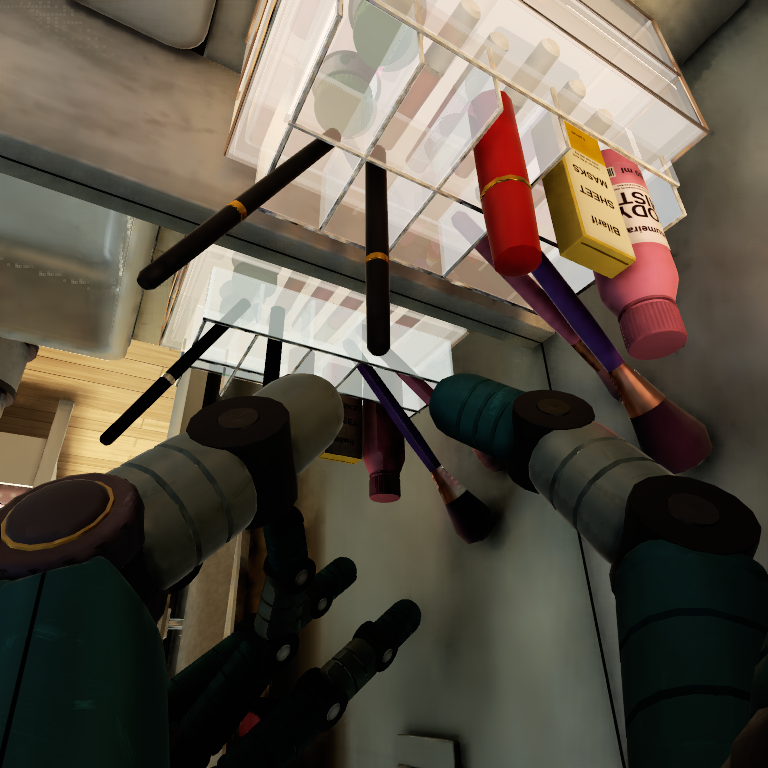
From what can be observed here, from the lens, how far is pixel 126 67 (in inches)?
12.12

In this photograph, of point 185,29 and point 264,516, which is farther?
point 185,29

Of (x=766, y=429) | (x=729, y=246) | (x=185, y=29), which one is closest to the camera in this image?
(x=766, y=429)

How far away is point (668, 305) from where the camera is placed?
236 millimetres

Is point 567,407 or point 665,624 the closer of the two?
point 665,624

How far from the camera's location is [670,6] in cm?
32.5

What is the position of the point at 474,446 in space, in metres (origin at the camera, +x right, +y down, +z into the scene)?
(0.032, 0.022, 0.189)

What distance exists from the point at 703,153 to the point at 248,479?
338 mm

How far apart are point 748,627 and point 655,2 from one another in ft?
1.21

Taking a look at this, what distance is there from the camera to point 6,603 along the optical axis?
0.10 meters

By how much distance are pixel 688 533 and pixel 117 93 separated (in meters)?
0.34

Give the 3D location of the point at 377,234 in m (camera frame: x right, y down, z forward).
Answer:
(-0.003, -0.069, 0.246)

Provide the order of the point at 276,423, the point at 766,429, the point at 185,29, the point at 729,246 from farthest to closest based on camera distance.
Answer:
the point at 185,29 > the point at 729,246 > the point at 766,429 > the point at 276,423

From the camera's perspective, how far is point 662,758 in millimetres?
84

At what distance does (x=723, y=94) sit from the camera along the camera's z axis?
1.065 ft

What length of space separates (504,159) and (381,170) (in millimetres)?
67

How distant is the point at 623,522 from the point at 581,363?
10.22 inches

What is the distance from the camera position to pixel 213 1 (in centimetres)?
31.0

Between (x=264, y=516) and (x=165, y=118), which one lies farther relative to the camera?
(x=165, y=118)

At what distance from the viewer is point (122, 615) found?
105 millimetres

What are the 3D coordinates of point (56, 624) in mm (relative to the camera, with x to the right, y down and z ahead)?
(-60, 44, 97)

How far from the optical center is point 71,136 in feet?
0.88

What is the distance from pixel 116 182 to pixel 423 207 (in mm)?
160
